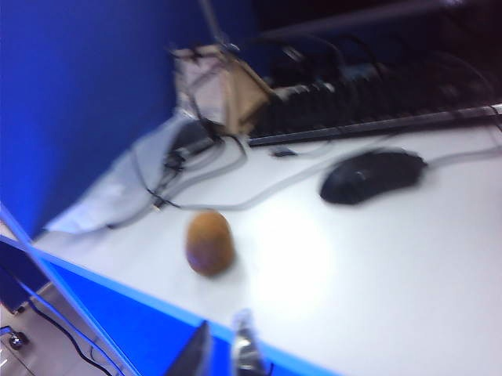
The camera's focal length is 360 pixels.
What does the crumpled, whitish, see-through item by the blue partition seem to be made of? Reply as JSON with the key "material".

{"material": "plastic"}

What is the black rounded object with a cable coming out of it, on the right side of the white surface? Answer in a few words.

A computer mouse

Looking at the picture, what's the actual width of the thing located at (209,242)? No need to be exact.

5 centimeters

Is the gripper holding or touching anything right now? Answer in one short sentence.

No, the gripper doesn't appear to be holding or touching anything.

